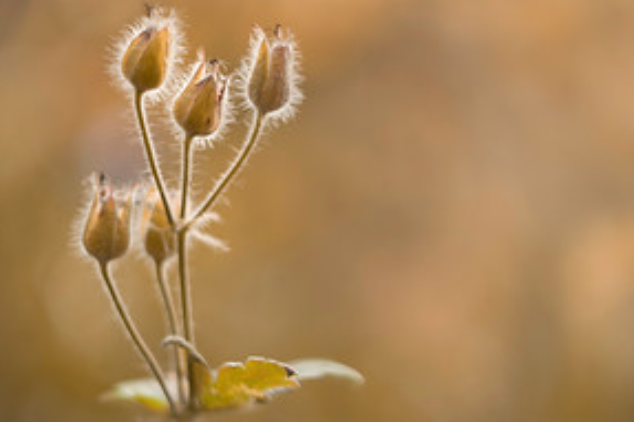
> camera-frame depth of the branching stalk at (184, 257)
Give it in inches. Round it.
About 8in from the camera.
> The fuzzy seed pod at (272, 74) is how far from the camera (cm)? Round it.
It's 21cm away.
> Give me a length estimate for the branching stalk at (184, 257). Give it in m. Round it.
0.03m.
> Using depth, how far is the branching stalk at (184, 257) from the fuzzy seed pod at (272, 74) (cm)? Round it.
It comes to 2cm.
